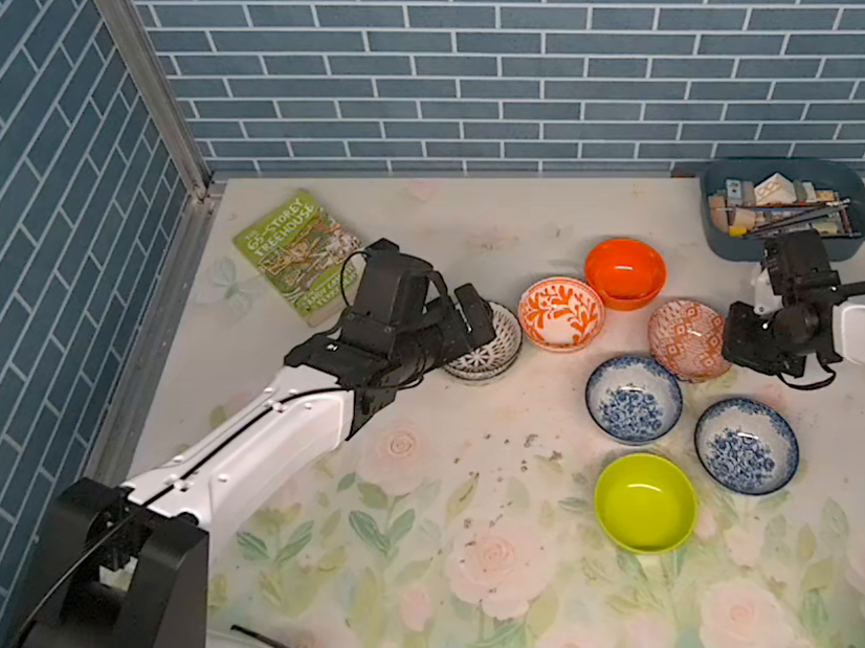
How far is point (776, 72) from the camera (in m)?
1.124
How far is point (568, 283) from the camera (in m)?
1.026
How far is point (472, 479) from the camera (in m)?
0.915
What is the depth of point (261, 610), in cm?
82.4
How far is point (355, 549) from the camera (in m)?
0.865
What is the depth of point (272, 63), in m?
1.105
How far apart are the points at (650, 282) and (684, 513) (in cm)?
31.5
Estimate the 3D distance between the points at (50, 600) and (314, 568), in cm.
46.7
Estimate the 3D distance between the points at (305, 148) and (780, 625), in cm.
93.8
